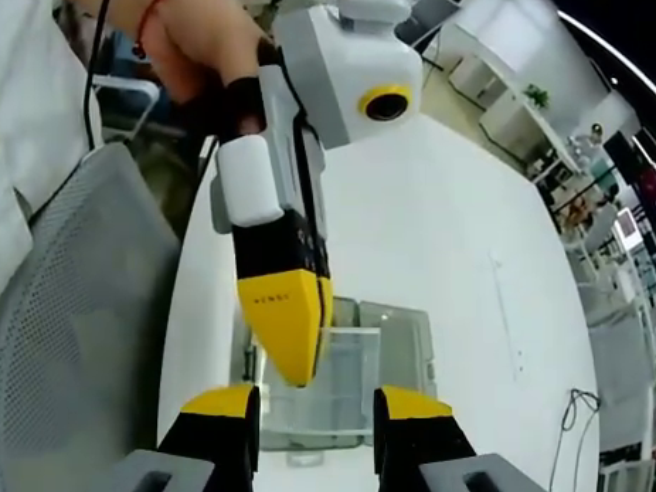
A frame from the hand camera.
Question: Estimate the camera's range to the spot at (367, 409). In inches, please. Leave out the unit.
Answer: 10.6

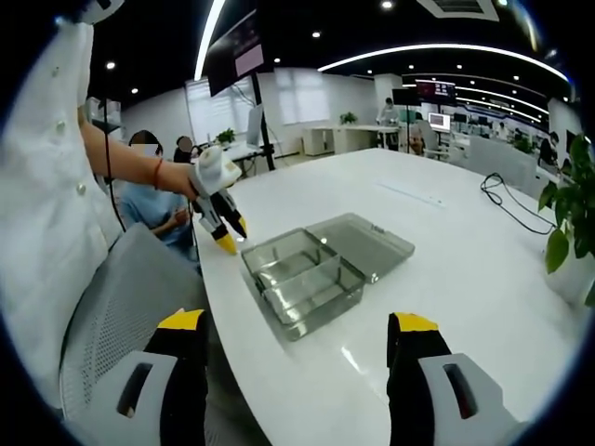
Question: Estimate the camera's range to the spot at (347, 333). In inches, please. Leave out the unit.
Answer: 8.2

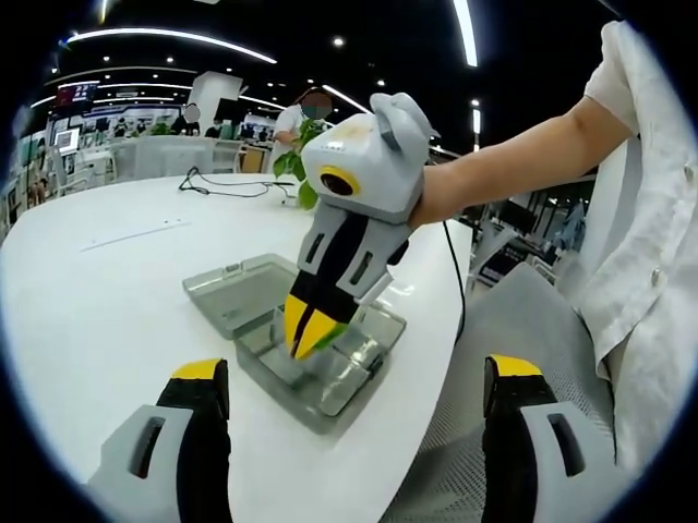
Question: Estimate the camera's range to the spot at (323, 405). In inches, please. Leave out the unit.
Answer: 7.2

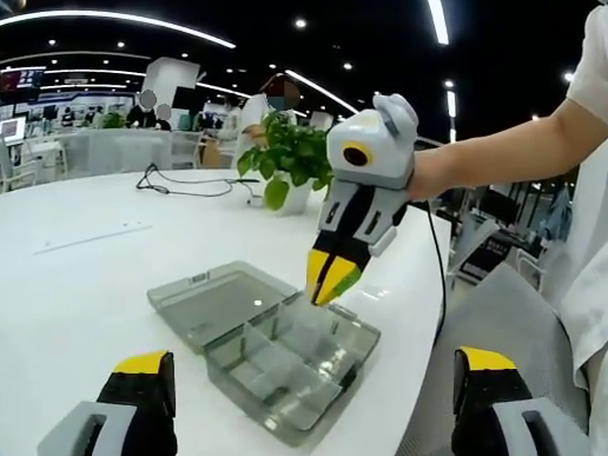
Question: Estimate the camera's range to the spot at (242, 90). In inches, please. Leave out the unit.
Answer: 185.4

